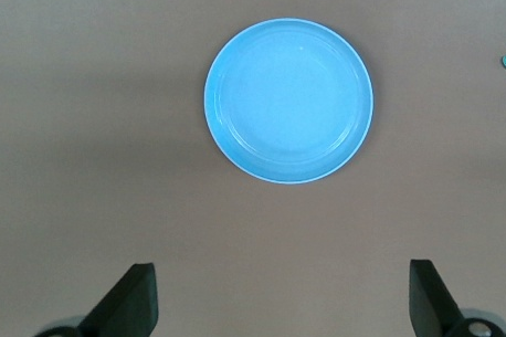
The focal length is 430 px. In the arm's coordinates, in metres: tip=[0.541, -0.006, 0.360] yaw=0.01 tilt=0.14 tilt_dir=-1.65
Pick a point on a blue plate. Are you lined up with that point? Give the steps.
Blue plate: pixel (288, 93)
Where the gripper would land: (307, 92)
Offset right in the image ≈ -0.023 m
Offset up in the image ≈ -0.001 m
Image right, in the arm's axes = (cos(yaw), sin(yaw)) = (cos(0.01), sin(0.01)) = (1.000, 0.010)
Image up, in the arm's axes = (-sin(yaw), cos(yaw)) = (-0.010, 1.000)
Move = offset right · image right + offset up · image up = -0.023 · (1.000, 0.010) + (-0.001) · (-0.010, 1.000) = (-0.023, -0.001) m
Target = tip + move = (0.541, -0.006) + (-0.023, -0.001) = (0.518, -0.007) m
Length of the move = √((-0.023)² + (-0.001)²) = 0.023 m
Lined up (within 0.02 m)? 0.023 ≥ 0.02, so no
